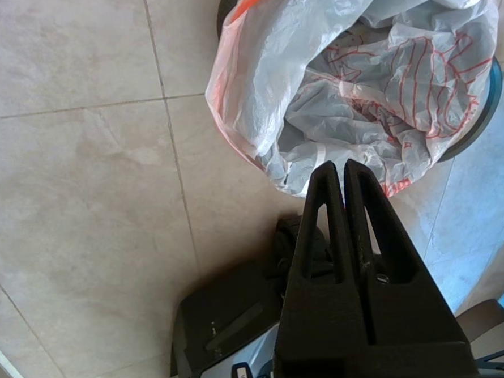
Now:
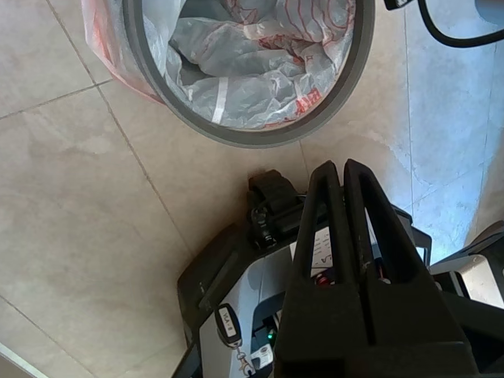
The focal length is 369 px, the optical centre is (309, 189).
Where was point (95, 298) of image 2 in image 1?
[92, 302]
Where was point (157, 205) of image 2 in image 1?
[183, 224]
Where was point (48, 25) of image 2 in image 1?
[138, 31]
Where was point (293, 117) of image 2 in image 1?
hidden
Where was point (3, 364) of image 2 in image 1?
out of view
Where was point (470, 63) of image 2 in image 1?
out of view
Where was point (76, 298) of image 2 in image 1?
[73, 298]
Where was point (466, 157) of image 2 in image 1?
[482, 236]
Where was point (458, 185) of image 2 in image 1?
[466, 260]
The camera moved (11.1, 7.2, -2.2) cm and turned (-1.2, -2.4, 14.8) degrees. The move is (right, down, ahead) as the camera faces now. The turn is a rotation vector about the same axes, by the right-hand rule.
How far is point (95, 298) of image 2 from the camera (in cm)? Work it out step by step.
Same point in image 1: (92, 302)
Lens distortion: small
Without the rotation = (92, 302) rotated by (1.2, 2.4, -14.8) degrees = (147, 339)
Disparity in x = 147 - 95 = 52 px
Pixels from centre = 147 - 309 = -162 px
Depth = (focal length × move right - pixels from centre × move ahead) / disparity = (369 × 11.1 - (-162) × (-2.2)) / 52 = (4095.9 - 356.4) / 52 = 3739.5 / 52 = 71.9 cm
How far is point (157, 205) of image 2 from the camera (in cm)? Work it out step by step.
Same point in image 1: (183, 224)
Lens distortion: small
Without the rotation = (183, 224) rotated by (1.2, 2.4, -14.8) degrees = (212, 244)
Disparity in x = 212 - 157 = 55 px
Pixels from centre = 212 - 309 = -97 px
Depth = (focal length × move right - pixels from centre × move ahead) / disparity = (369 × 11.1 - (-97) × (-2.2)) / 55 = (4095.9 - 213.4) / 55 = 3882.5 / 55 = 70.6 cm
